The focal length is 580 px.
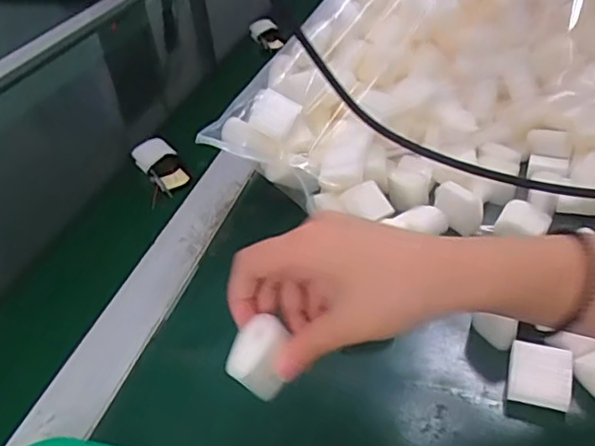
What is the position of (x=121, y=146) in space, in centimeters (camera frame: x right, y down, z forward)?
(-44.7, -19.5, 148.2)

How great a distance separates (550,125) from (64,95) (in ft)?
3.897

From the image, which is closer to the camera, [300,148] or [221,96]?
[300,148]

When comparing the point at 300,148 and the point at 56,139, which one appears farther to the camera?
the point at 56,139

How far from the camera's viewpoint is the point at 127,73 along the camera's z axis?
4.251ft

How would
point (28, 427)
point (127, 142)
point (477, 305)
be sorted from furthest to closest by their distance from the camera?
point (127, 142) > point (28, 427) > point (477, 305)

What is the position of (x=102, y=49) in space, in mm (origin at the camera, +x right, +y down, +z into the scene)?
(-412, -369, 1236)

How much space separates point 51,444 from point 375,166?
12.18 inches

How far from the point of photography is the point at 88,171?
63.25 inches

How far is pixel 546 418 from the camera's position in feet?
1.169

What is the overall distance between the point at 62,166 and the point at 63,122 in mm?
177

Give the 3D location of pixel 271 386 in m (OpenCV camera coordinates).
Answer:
(-0.014, 0.086, 0.307)

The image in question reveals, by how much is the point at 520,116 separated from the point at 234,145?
0.267m

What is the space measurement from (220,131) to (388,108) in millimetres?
160

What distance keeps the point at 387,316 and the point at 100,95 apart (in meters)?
1.235

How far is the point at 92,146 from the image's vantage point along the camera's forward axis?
1521mm

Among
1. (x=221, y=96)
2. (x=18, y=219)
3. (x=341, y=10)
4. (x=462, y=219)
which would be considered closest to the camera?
(x=462, y=219)

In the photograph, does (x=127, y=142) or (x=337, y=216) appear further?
(x=127, y=142)

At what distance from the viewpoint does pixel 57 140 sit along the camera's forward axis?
153.2 cm

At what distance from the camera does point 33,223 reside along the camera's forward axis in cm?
172.4

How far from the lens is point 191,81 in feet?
5.634

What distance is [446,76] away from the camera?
550mm

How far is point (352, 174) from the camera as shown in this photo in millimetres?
474
